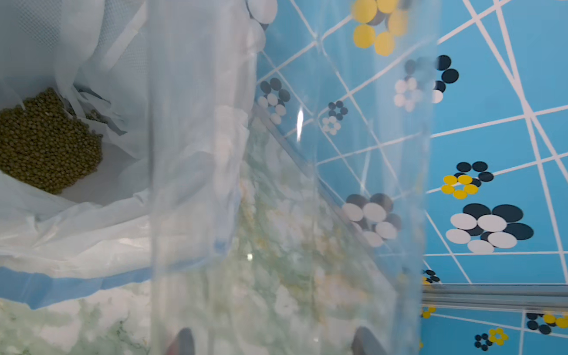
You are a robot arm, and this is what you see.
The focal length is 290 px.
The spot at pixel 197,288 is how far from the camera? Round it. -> roughly 10 centimeters
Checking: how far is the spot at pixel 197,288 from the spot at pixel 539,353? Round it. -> roughly 72 centimeters
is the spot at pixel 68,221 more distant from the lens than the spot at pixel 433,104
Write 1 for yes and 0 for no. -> 0
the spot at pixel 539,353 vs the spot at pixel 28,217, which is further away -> the spot at pixel 539,353
